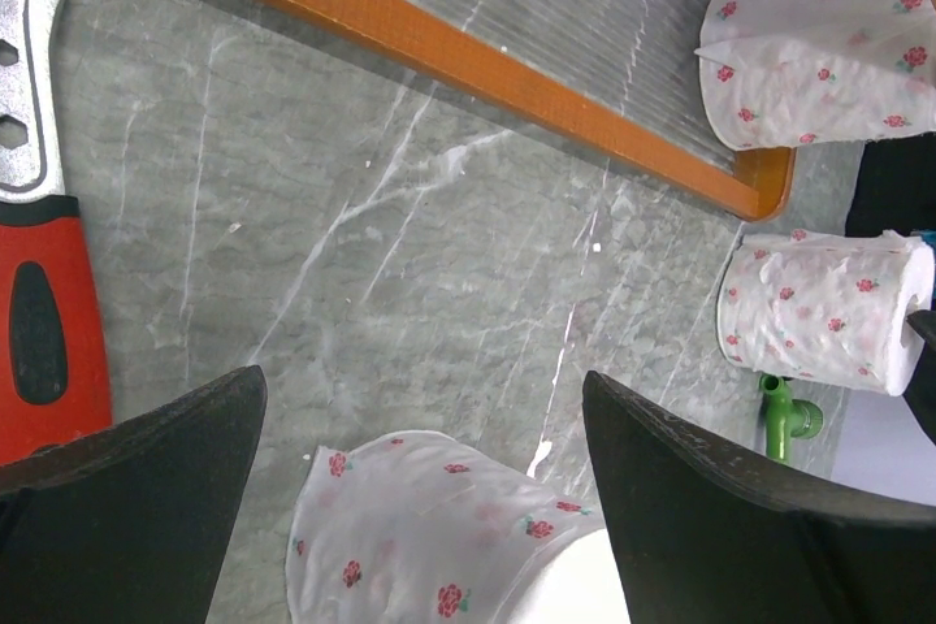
The lateral move that lines the hand up with the red-handled wrench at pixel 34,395 is 0.112 m to the left.
Looking through the camera, the red-handled wrench is about 0.160 m away.
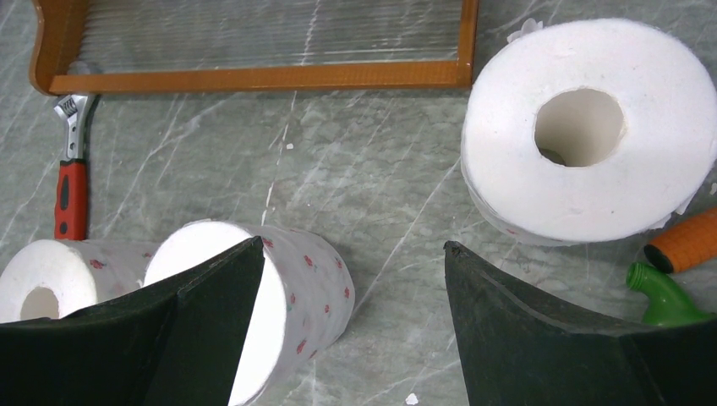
The lateral move that lines the hand up with the green fitting is 0.199 m to the right.
Looking through the camera, the green fitting is about 0.229 m away.
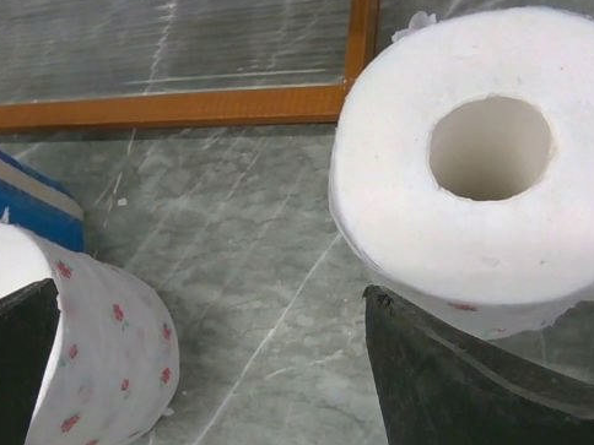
The lateral move that lines the hand up with the roll at pixel 511,163 is 0.111 m to the right.
Looking through the camera, the roll at pixel 511,163 is about 0.197 m away.
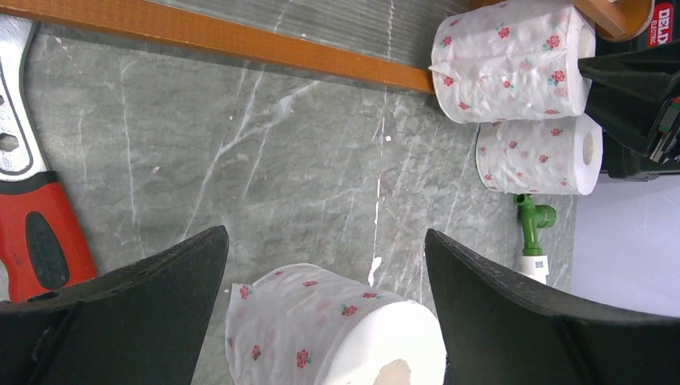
The lateral move that lines the hand up with the red-handled wrench is 0.144 m to the left.
Looking through the camera, the red-handled wrench is about 0.175 m away.
